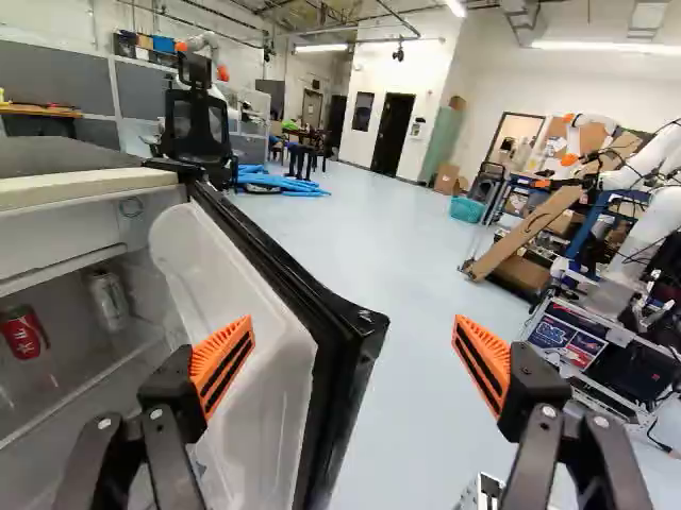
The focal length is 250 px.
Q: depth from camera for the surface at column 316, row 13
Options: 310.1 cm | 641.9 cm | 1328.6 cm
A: 641.9 cm
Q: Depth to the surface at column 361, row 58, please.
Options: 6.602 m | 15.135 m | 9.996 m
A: 6.602 m
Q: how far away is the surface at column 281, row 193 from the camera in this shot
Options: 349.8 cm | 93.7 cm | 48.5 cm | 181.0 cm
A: 349.8 cm
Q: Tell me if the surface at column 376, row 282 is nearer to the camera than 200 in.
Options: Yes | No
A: Yes
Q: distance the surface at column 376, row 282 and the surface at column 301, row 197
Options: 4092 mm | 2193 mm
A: 2193 mm
